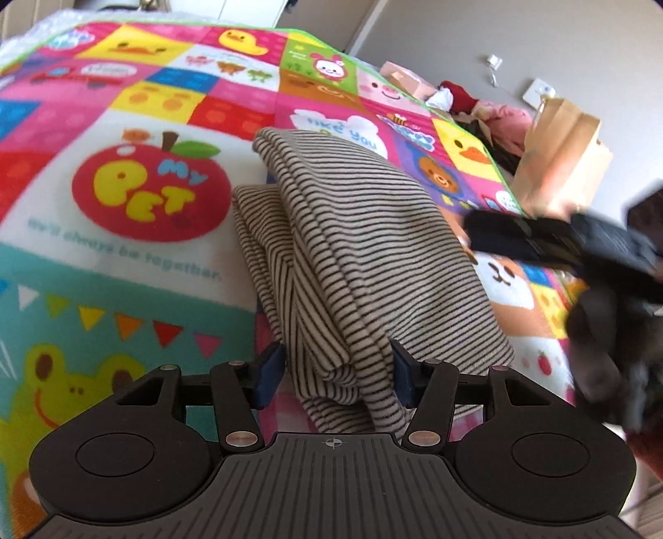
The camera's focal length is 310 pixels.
Estimate depth: pixel [201, 180].
Answer: It's 23cm away.
Find the distance between pixel [76, 341] and the camera.
Answer: About 12cm from the camera.
Which is nearer to us in this shot, pixel [374, 179] or pixel [104, 80]?
Answer: Should be pixel [374, 179].
If you measured straight from pixel [76, 341] to pixel [232, 70] with a ruler, what would you get?
Answer: Roughly 48cm in a straight line.
i need the depth for pixel [232, 70]
Answer: 42cm or so.
How far is pixel [398, 227] from me, looking through this camera?
Answer: About 17cm from the camera.
